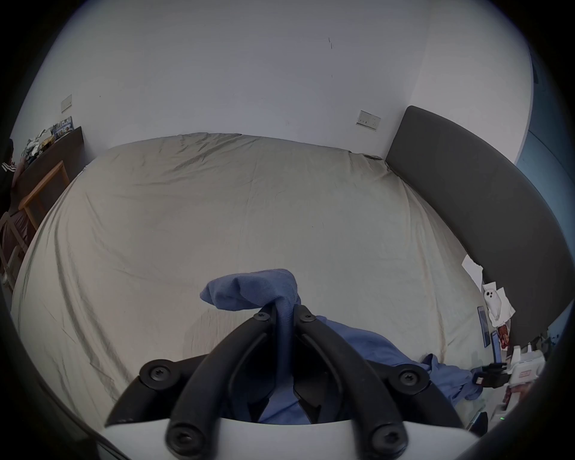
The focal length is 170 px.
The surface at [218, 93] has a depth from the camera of 0.65 metres.
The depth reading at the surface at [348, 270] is 0.35 metres.
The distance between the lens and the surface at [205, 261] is 0.30 metres.
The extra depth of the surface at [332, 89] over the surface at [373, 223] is 0.24 metres.
